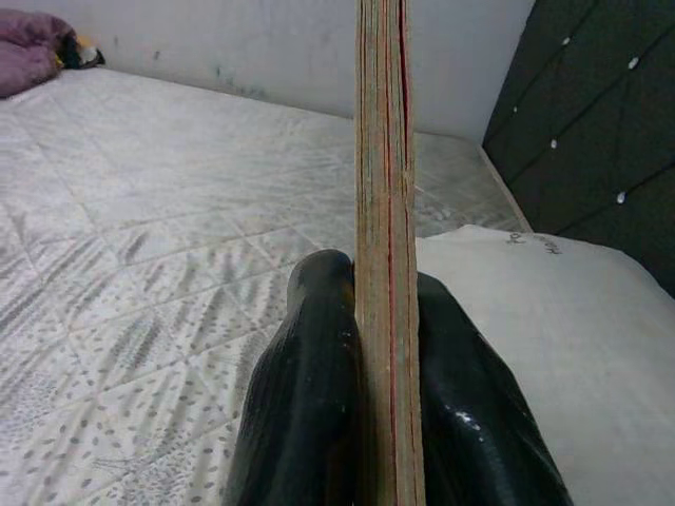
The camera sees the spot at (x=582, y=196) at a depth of seventy-seven centimetres.
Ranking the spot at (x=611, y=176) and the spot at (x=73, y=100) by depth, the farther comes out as the spot at (x=73, y=100).
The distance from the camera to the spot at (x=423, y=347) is seven centimetres.
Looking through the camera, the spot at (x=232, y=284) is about sixty-one centimetres away.
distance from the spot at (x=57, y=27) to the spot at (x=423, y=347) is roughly one hundred forty-five centimetres
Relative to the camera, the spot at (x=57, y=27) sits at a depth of one hundred fourteen centimetres.
